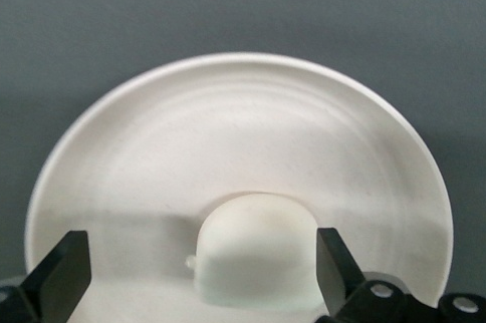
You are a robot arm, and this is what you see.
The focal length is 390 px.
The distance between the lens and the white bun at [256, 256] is 0.180 m.
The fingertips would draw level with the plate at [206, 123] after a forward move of 0.026 m.
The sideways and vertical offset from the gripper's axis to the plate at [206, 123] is 0.001 m left and 0.052 m up.
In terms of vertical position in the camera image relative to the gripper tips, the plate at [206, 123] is further up.
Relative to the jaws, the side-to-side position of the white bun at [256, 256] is 0.023 m right.
